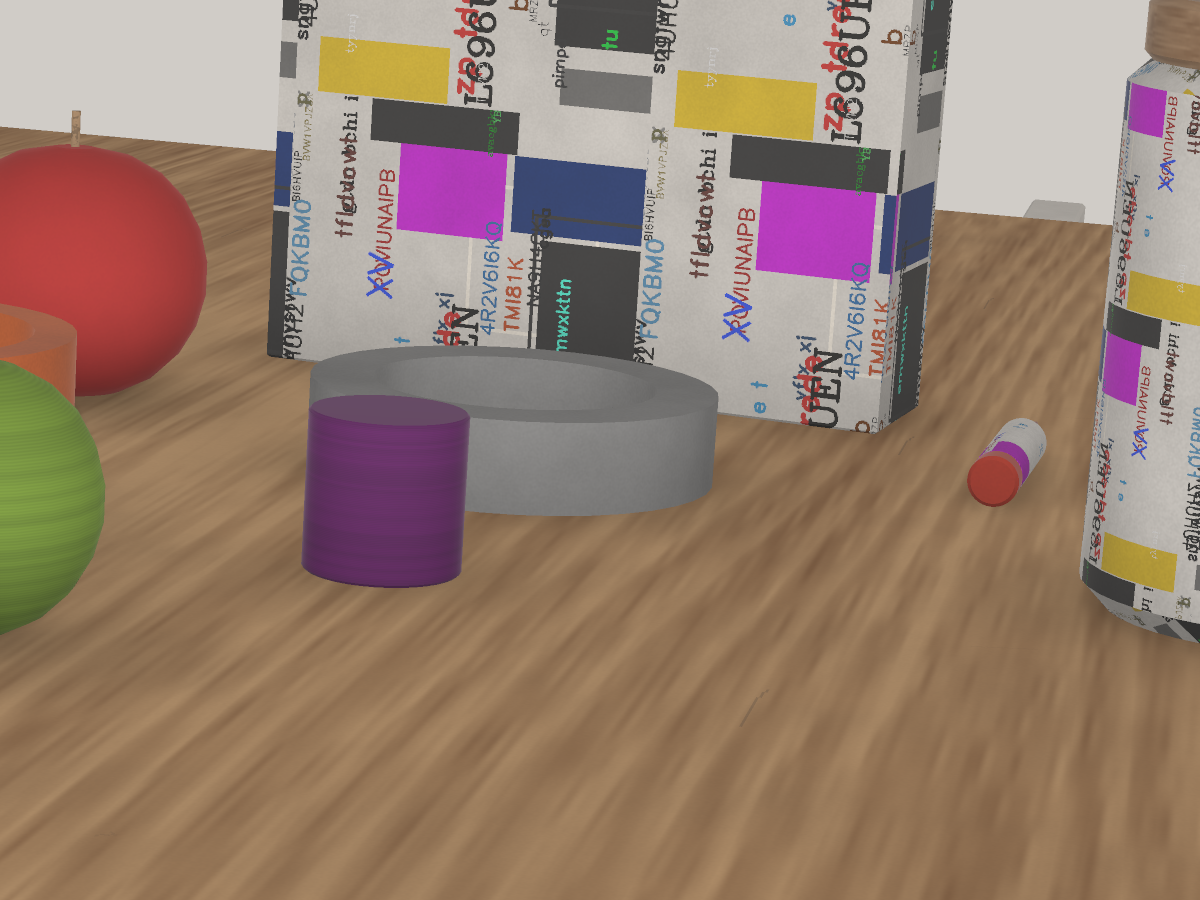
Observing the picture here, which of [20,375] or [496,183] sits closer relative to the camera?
[20,375]

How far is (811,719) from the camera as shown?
2.200ft

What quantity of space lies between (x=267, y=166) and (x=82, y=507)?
0.85m

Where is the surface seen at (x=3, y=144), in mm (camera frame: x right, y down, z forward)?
(-275, -141, 1529)

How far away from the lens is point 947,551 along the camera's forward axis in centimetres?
82.9

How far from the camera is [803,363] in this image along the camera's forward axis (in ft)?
3.21

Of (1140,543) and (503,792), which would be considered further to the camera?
(1140,543)

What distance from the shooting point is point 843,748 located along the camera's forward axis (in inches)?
25.66

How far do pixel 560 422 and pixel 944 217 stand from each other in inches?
26.97

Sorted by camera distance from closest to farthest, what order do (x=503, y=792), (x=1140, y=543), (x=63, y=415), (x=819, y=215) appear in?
(x=503, y=792) → (x=63, y=415) → (x=1140, y=543) → (x=819, y=215)

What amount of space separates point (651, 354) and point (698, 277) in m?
0.03

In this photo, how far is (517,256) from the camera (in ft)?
3.29

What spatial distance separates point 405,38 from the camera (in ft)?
3.29

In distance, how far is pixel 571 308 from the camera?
1.00m

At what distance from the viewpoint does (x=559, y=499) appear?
0.84m

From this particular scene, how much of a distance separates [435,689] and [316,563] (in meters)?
0.09

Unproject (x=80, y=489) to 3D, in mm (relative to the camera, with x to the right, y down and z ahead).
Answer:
(-105, 8, 673)

